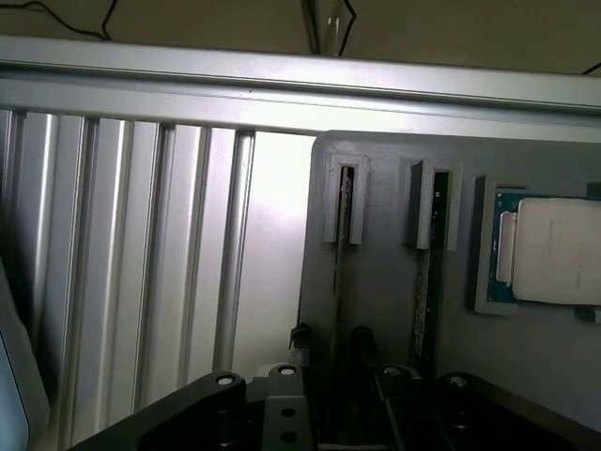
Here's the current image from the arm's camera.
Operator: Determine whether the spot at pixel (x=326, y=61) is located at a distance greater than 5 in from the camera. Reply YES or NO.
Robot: YES.
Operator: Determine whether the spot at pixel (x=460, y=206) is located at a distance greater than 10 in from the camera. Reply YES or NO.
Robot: NO.
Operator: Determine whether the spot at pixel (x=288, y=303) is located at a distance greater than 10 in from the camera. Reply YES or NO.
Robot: NO.
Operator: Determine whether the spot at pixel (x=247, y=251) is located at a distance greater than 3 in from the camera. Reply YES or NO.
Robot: YES.
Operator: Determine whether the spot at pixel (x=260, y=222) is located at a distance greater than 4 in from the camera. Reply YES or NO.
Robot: YES.
